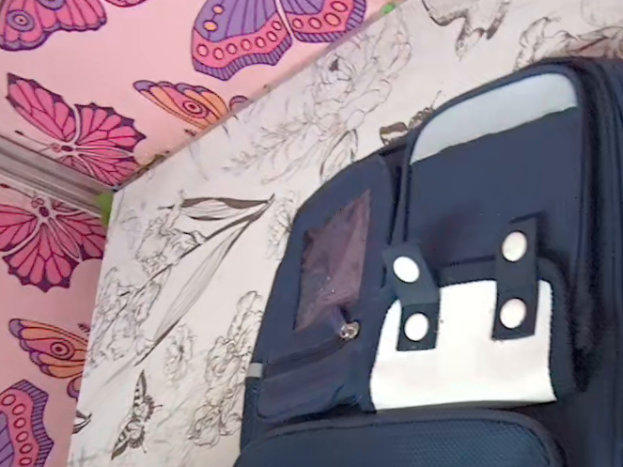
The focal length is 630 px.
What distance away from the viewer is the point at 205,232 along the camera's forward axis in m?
0.745

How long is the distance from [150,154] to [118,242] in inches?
4.59

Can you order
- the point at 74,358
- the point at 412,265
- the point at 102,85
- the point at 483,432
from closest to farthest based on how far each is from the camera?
the point at 483,432 → the point at 412,265 → the point at 102,85 → the point at 74,358

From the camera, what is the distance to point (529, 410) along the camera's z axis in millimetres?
270

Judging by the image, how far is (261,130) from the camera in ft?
2.400

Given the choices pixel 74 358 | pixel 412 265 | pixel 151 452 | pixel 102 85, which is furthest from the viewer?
pixel 74 358

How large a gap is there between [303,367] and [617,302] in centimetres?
21.2

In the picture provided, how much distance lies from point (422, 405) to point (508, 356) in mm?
54

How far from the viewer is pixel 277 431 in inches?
15.34

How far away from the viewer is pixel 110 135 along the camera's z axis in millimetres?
914

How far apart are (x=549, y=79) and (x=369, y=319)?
0.537 feet

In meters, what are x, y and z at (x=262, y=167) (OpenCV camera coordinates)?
(-0.039, -0.058, 0.702)

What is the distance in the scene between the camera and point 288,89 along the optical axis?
71.6 cm

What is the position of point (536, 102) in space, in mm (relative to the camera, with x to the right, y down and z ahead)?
(126, -69, 347)

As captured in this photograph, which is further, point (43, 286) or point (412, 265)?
point (43, 286)

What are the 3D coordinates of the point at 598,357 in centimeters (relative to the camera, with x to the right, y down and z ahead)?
(12.9, 5.2, 26.4)

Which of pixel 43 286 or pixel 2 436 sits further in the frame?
pixel 43 286

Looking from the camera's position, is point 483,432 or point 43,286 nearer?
point 483,432

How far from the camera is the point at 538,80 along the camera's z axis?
1.158 ft

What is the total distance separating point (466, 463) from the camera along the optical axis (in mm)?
272

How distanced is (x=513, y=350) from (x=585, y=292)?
0.043 m

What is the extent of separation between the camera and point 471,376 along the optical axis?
0.297 m
